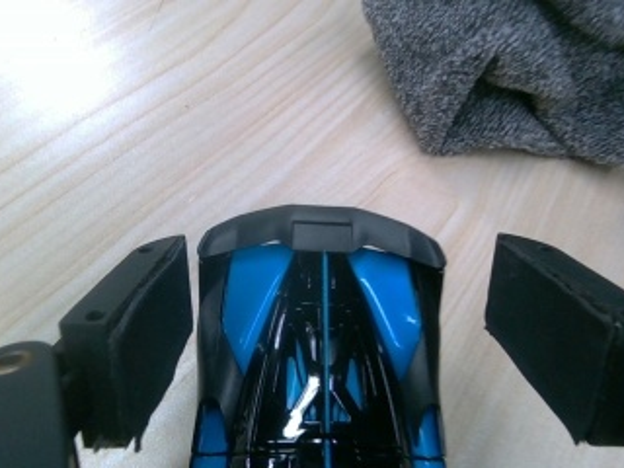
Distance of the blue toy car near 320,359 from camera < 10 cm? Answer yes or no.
yes
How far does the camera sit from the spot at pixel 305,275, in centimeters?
The spot at pixel 305,275 sits about 9.1 cm away.
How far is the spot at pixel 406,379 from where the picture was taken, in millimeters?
Maybe 86 mm.
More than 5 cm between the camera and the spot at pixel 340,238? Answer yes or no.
yes
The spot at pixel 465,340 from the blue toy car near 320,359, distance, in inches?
Best guess: 3.0 in.
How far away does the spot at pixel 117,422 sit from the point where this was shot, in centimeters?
That's 6.3 cm.
